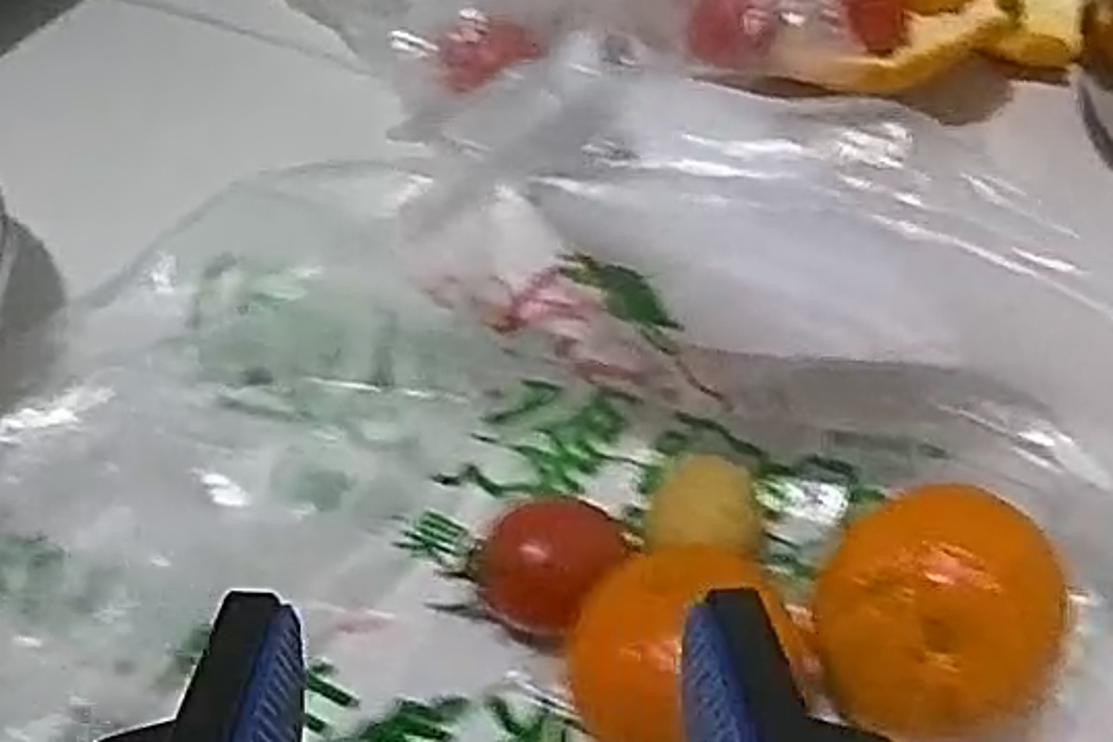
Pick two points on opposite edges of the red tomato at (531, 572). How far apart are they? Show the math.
True size: about 2.6 cm
Edges: (496, 616), (588, 504)
Apparent size = sqrt((588 - 496)^2 + (616 - 504)^2) = 145 px
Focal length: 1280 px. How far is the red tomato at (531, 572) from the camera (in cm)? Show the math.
Distance = focal length * true size / apparent size = 1280 * 2.6 / 145 = 23.0 cm
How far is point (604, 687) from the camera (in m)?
0.194
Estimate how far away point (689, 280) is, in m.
0.224
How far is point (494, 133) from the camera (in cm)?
22.8
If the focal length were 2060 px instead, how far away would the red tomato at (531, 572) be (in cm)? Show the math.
Distance = focal length * true size / apparent size = 2060 * 2.6 / 145 = 36.9 cm
